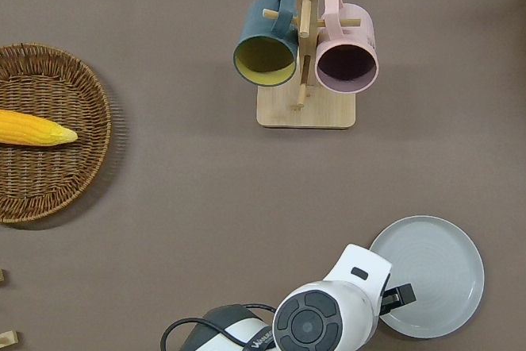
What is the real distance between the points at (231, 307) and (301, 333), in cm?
12.5
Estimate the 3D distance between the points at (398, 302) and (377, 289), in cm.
10.0
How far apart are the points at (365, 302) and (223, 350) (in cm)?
17.0
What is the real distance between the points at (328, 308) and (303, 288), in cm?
3.6
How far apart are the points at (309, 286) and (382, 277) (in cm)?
14.0
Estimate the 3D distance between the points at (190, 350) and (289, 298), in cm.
12.4
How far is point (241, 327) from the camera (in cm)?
60.6
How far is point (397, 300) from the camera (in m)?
0.759
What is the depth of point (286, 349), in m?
0.534
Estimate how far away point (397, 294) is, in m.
0.760
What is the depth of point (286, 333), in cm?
53.8
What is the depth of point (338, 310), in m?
0.544
